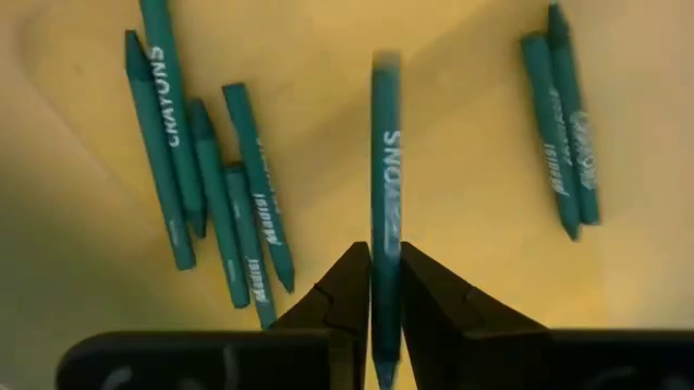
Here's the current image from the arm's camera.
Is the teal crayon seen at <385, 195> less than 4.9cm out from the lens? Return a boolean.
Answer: False
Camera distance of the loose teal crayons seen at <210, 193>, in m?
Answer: 0.137m, roughly.
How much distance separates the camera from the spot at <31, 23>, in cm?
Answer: It's 11.0cm away.
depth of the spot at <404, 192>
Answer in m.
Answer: 0.150m, roughly.
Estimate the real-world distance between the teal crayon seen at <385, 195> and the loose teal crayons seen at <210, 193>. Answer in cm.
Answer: About 8.1cm apart.
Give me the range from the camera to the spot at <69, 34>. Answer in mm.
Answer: The spot at <69, 34> sits about 113mm away.
